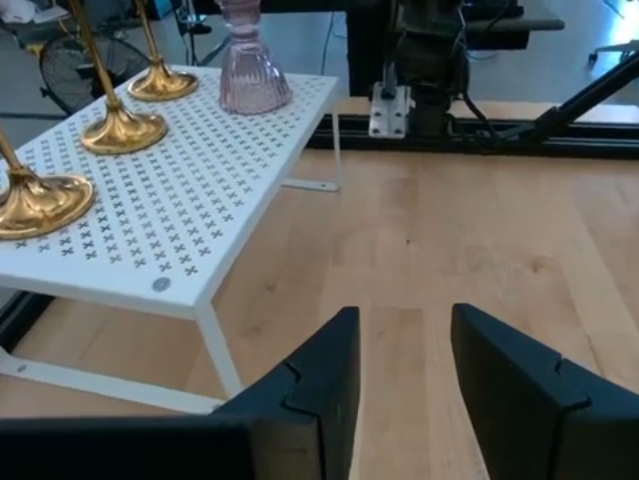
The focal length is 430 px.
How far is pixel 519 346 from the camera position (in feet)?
0.251

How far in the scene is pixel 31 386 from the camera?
0.358 m

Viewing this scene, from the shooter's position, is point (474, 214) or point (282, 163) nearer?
point (282, 163)

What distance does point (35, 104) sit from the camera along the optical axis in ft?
9.339

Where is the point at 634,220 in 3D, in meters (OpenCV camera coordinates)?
(0.357, -0.022, 0.454)

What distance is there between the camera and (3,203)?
0.955 ft

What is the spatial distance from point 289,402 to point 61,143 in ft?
1.252

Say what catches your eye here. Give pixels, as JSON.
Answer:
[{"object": "pinkish glass holder", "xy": [252, 60]}]

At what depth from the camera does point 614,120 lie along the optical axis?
61.0 cm

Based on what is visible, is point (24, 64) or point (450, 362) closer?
point (450, 362)

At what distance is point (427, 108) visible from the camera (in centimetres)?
57.0

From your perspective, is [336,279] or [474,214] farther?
[474,214]

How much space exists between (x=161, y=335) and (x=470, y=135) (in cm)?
45.5

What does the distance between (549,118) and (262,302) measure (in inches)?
17.13

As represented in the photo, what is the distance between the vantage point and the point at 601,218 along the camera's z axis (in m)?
0.461

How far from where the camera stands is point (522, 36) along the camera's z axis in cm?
84.2

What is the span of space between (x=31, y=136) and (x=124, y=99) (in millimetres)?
2578

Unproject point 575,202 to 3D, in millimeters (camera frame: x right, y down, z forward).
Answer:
(306, -46, 485)
